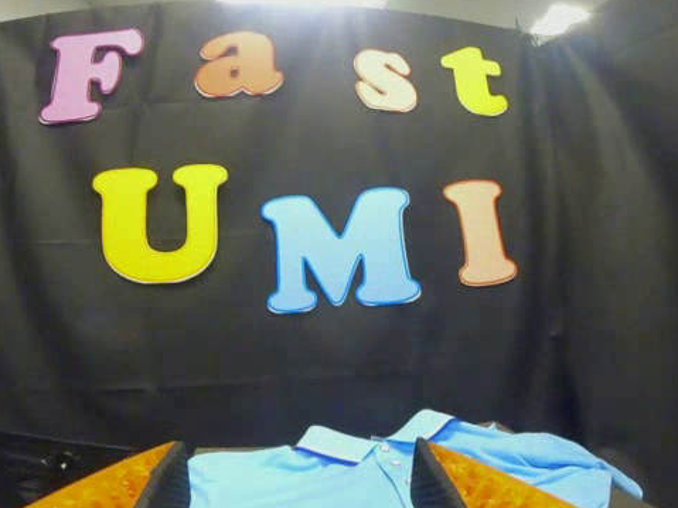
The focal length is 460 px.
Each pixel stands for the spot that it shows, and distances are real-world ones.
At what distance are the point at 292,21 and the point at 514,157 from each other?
0.772 meters

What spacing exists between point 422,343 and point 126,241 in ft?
2.417

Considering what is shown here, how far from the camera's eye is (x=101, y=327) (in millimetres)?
914

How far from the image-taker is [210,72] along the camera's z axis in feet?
3.618

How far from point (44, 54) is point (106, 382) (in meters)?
1.017

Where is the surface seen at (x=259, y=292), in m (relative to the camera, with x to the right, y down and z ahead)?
(-0.176, 0.097, 1.015)

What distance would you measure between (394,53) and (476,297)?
0.817 meters

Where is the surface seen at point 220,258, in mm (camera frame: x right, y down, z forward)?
(-266, 10, 1015)

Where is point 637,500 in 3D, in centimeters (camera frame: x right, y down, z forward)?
(25.3, 22.7, 26.9)

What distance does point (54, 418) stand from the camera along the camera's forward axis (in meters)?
0.828

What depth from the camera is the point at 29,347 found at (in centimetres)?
84.3

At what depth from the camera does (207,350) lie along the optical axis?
3.162 feet

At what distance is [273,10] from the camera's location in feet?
3.880

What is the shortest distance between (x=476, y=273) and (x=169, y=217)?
2.471 ft

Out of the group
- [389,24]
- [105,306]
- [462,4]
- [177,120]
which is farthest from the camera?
[462,4]

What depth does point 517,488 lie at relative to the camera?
0.350 ft

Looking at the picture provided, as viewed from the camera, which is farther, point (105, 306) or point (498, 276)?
point (498, 276)

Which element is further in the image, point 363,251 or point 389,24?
point 389,24

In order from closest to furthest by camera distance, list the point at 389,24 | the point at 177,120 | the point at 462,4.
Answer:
the point at 177,120 → the point at 389,24 → the point at 462,4

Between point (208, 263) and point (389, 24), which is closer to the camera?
point (208, 263)

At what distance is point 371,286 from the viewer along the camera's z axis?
1060 millimetres

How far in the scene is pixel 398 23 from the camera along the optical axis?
1.259 m

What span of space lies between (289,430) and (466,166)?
0.871 meters
